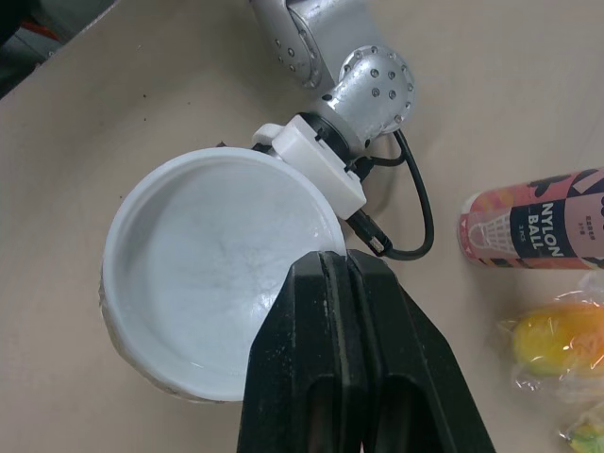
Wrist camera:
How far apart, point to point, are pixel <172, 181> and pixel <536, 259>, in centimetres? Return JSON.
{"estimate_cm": 25.9}

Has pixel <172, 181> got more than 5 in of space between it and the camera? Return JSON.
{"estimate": false}

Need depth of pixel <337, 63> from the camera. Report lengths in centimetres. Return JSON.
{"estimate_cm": 21.9}

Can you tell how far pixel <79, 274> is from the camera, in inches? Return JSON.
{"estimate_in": 8.6}

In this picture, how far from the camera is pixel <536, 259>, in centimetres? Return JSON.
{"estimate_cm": 26.0}

